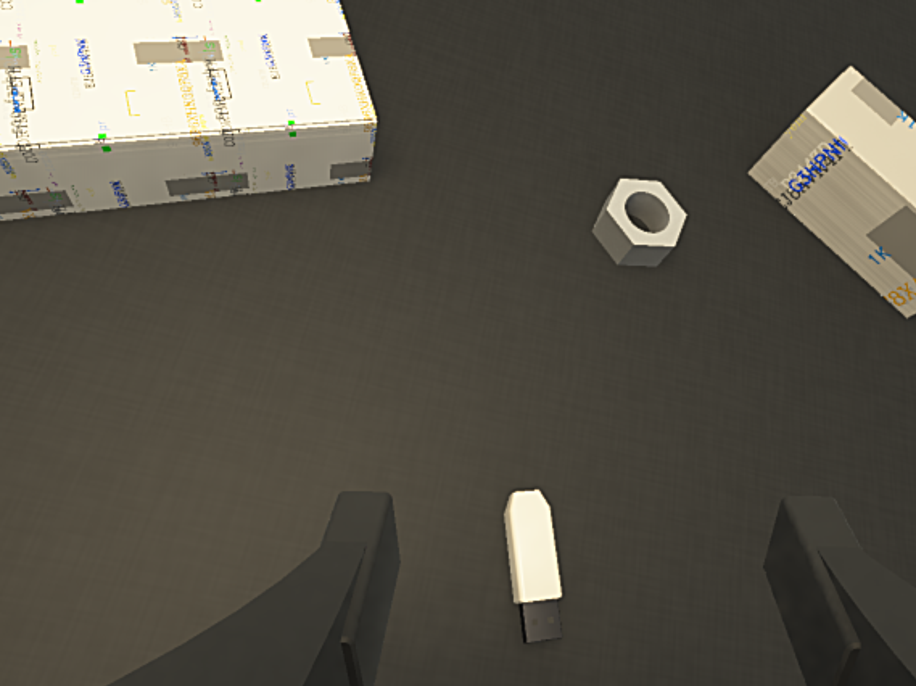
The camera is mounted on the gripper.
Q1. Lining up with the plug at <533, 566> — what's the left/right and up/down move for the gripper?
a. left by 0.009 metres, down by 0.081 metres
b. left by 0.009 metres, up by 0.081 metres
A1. a.

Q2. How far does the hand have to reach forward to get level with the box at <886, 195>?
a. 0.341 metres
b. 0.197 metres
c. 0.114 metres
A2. b.

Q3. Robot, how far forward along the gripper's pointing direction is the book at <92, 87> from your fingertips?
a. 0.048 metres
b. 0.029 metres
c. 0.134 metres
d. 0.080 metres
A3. c.

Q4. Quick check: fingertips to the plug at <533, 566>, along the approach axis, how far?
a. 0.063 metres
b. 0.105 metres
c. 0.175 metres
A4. a.

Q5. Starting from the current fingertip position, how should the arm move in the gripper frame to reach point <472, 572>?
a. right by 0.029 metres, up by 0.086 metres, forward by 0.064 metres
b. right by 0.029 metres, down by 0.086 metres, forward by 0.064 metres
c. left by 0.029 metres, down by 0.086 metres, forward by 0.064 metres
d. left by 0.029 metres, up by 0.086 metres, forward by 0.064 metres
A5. c.

